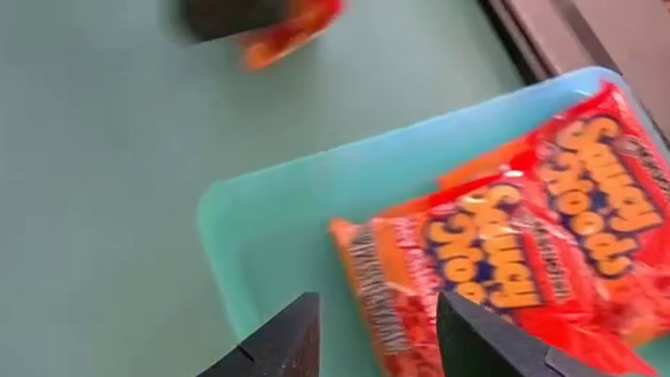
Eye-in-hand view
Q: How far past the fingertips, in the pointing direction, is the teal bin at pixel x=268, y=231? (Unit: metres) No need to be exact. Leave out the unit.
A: 0.16
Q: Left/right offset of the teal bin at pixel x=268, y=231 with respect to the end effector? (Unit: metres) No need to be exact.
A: left by 0.06
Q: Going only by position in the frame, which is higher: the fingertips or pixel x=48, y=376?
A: the fingertips
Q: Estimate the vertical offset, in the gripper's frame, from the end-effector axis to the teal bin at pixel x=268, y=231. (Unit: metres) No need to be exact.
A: down by 0.03
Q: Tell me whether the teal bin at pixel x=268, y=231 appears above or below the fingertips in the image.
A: above
